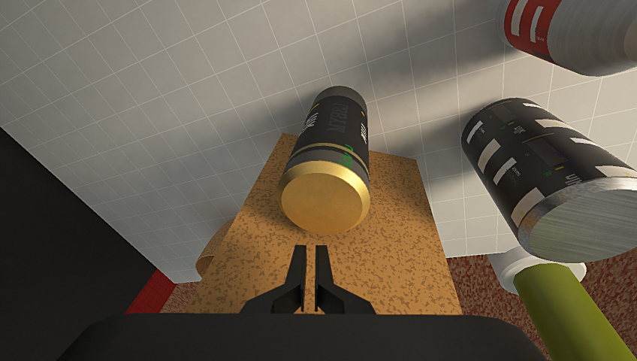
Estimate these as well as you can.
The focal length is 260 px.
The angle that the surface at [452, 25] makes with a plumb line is 90 degrees.
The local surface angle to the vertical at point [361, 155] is 0 degrees.
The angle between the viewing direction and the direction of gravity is 38 degrees.
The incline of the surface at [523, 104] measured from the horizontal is 90 degrees.
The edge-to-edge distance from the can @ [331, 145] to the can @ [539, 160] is 8.9cm.
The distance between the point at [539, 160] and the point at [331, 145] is 12.5cm.
